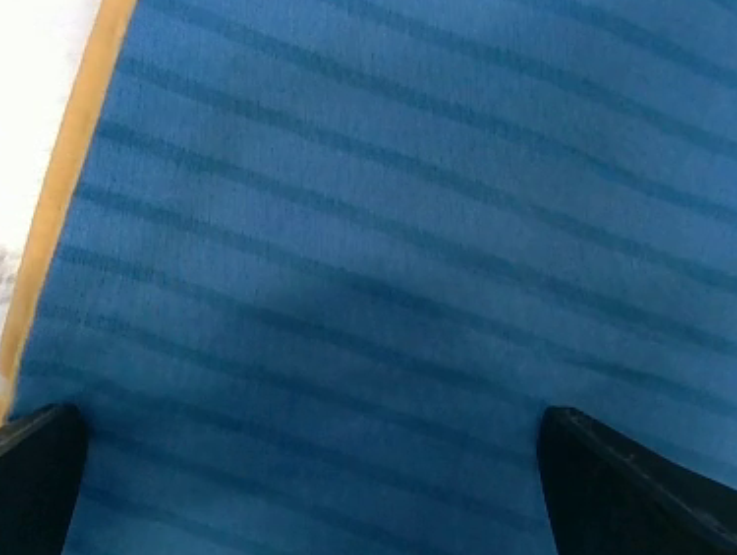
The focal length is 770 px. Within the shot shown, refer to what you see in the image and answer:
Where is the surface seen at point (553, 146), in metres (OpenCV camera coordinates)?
(0.034, -0.024, 0.144)

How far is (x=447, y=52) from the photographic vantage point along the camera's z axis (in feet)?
0.462

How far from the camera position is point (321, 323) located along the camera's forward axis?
14.5 cm

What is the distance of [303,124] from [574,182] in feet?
0.168

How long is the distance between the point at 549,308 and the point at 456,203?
0.027m

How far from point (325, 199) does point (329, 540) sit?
0.218 feet

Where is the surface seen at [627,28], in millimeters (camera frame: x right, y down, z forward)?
(47, -44, 143)

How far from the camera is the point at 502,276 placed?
14.6 centimetres

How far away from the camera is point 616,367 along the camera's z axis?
5.90 inches

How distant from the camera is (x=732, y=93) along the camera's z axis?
145 millimetres

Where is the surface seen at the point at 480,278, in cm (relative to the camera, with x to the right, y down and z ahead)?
(2.1, 0.0, 14.6)

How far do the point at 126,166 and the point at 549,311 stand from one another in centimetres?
8.3

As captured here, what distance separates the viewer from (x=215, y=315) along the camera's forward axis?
14.2 cm

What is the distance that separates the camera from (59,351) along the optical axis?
13.9 cm

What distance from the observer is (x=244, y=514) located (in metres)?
0.147

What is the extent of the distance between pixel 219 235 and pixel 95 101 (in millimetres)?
32

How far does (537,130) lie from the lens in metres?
0.144

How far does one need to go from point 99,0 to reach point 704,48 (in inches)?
4.32
